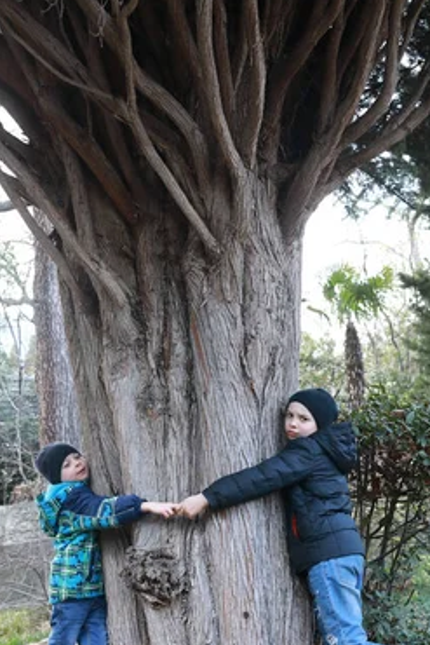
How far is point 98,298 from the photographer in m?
4.74

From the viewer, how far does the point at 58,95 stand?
178 inches

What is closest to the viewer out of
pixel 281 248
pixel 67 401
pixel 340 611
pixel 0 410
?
pixel 340 611

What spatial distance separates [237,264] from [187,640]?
6.23 ft

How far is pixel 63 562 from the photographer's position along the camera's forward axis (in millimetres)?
4455

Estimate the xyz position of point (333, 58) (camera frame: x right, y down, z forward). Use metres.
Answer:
(0.61, -1.36, 4.45)

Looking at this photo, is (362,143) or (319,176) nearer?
(319,176)

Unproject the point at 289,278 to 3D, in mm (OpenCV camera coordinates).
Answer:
(407, -239, 4597)

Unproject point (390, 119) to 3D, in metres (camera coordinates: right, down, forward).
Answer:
(1.09, -1.26, 5.31)

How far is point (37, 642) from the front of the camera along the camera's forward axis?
6716mm

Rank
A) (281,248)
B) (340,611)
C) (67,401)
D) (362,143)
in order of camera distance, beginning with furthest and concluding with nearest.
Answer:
(67,401) → (362,143) → (281,248) → (340,611)

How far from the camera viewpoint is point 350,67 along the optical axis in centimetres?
486

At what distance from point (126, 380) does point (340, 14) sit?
7.09 feet

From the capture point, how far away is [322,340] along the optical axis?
1637 cm

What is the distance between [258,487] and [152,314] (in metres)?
1.11

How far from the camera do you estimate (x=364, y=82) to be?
443cm

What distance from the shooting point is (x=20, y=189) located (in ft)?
15.3

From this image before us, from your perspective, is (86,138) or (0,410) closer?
(86,138)

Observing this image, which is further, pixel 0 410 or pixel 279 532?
pixel 0 410

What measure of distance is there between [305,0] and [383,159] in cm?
197

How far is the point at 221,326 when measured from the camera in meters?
4.33

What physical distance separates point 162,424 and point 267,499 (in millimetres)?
674

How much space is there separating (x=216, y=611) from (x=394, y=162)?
3.79 m
